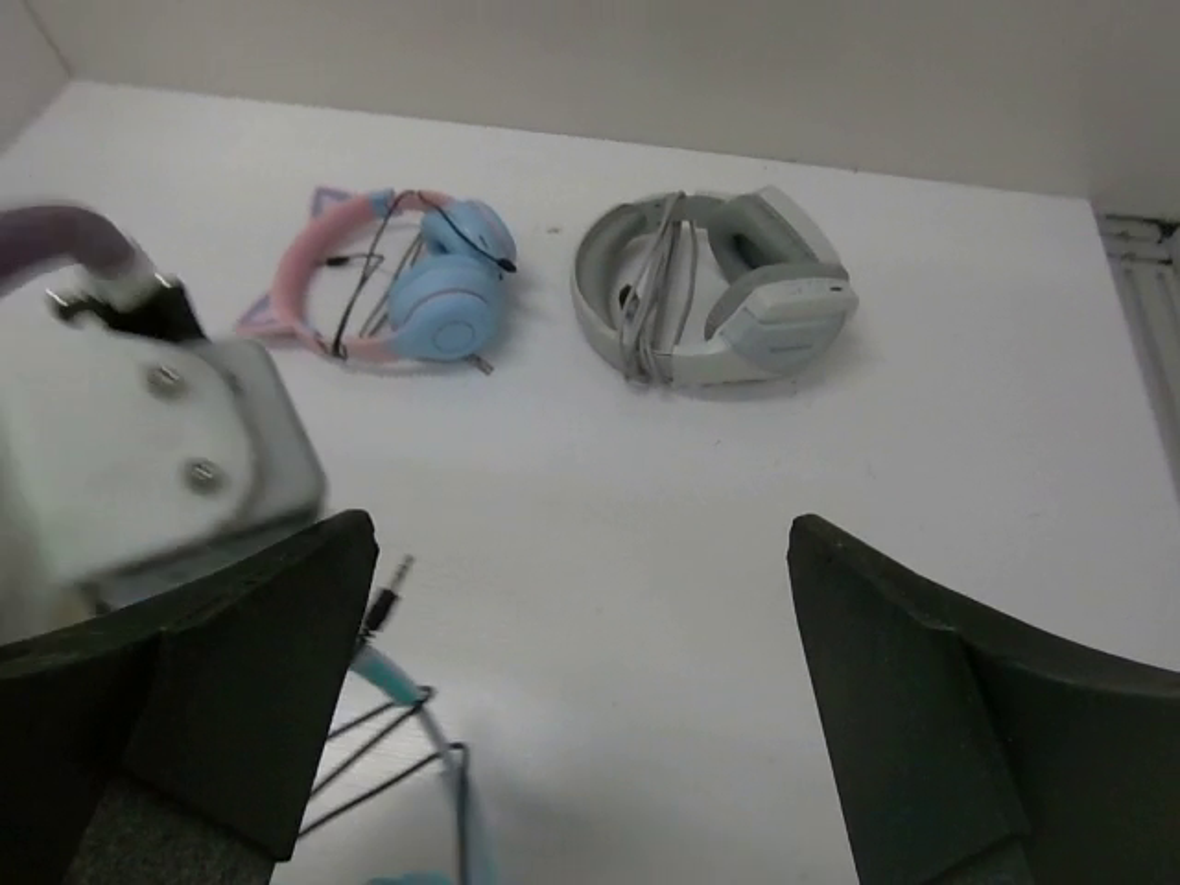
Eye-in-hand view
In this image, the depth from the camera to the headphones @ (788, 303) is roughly 20.4 inches.
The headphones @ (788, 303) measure 8.4 inches across.
